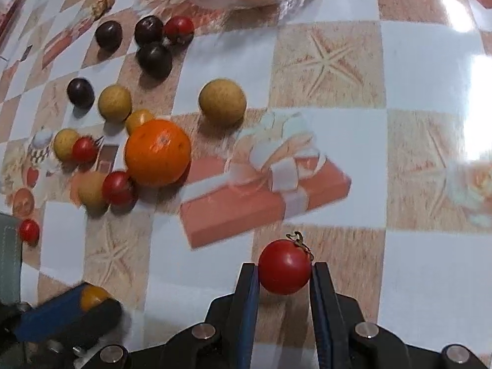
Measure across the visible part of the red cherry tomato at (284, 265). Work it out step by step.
True span ≈ 2.2 cm
Opposite edges: (272, 241), (297, 291)
Span in the image = √((297 − 272)² + (291 − 241)²) = 56 px
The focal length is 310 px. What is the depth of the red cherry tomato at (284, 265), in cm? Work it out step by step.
Distance from the camera = focal length × true span ÷ span in the image = 310 × 2.2 ÷ 56 = 12.2 cm
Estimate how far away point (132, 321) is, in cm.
16.5
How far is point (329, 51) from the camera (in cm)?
16.5
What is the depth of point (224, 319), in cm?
7.9
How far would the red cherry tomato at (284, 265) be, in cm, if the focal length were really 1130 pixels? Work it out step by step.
Distance from the camera = focal length × true span ÷ span in the image = 1130 × 2.2 ÷ 56 = 44.4 cm
